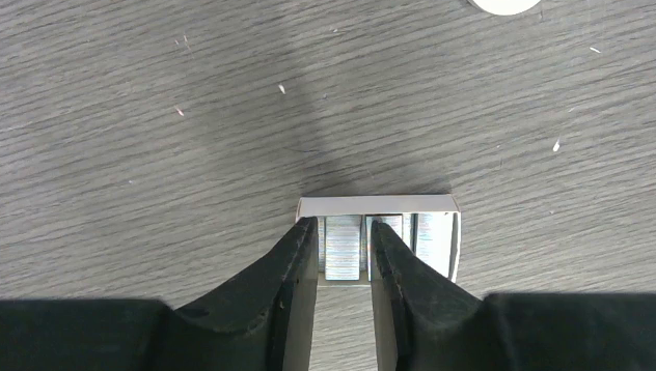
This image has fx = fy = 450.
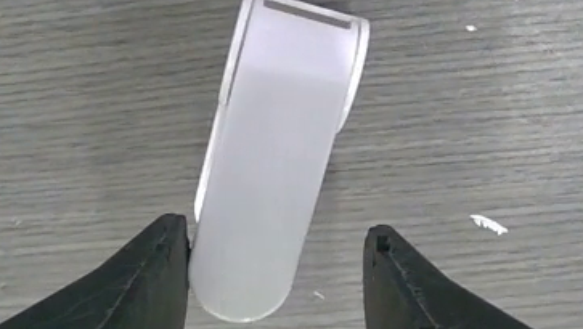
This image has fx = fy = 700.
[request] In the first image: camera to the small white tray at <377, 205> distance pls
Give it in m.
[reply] It's about 0.153 metres away.
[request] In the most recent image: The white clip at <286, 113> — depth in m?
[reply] Approximately 0.144 metres.
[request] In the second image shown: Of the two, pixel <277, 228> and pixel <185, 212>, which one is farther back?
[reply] Farther: pixel <185, 212>
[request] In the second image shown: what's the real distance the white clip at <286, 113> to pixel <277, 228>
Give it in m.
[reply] Estimated: 0.026 metres.
